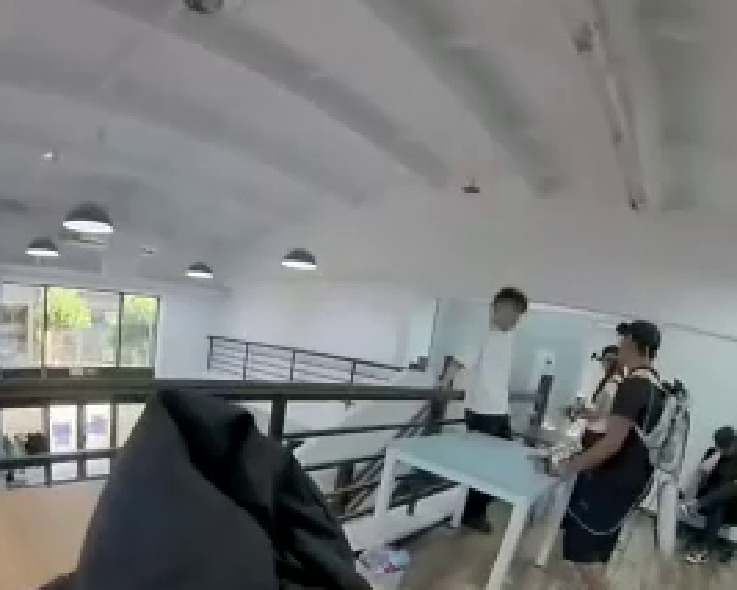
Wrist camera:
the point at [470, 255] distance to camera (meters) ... 6.52
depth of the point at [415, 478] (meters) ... 2.93
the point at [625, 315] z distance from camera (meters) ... 4.94
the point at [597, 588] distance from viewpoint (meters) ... 1.97
